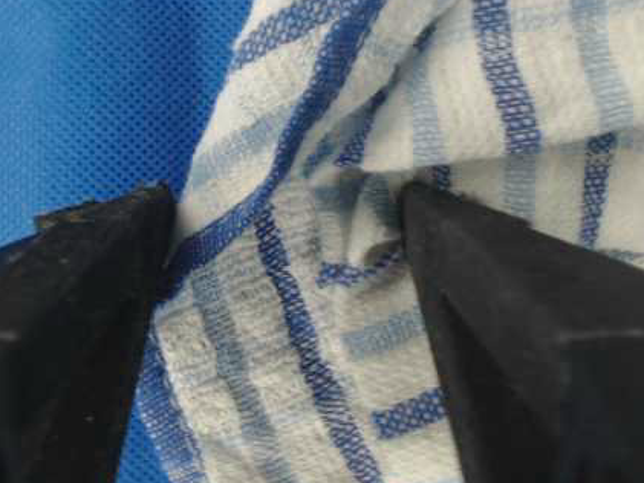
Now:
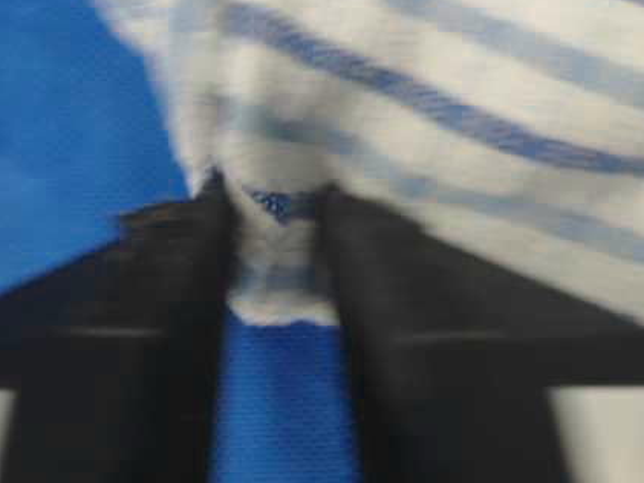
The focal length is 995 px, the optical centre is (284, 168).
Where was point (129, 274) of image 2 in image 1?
on the gripper
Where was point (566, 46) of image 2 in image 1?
out of view
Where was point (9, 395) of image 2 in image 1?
on the gripper
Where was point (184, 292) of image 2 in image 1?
on the gripper
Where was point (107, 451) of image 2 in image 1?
on the gripper
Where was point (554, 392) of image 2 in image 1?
on the gripper
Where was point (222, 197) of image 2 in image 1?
on the gripper
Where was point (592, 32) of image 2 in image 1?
out of view
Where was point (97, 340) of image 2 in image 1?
on the gripper
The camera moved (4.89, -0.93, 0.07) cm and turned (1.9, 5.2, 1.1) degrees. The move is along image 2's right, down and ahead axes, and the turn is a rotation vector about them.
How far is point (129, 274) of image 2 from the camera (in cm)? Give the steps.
Same point in image 1: it moves with the camera, so can't triangulate
Depth ≈ 10.4 cm
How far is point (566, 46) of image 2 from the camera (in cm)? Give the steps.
Same point in image 1: out of view, so can't triangulate
Depth ≈ 14.7 cm
